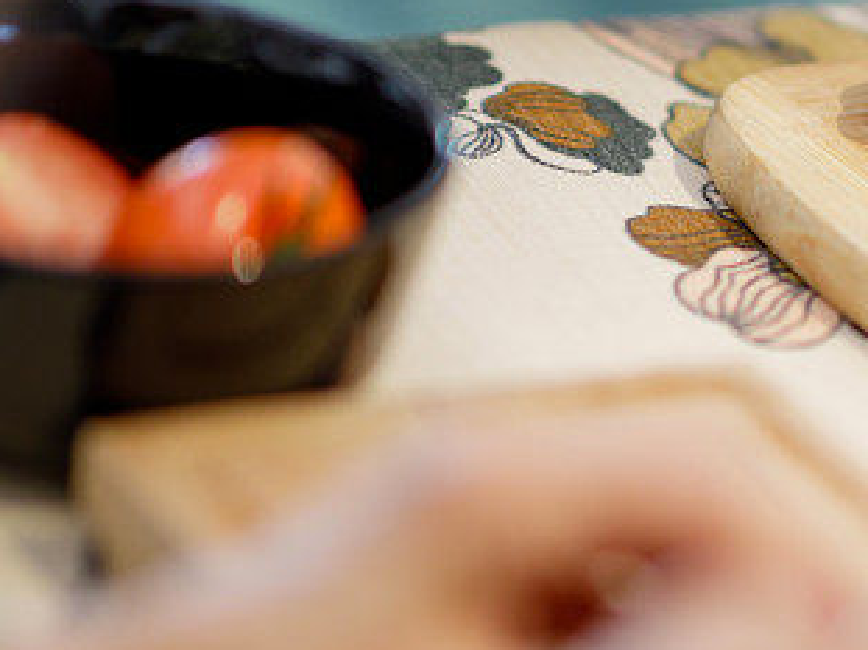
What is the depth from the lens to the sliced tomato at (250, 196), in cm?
93.0
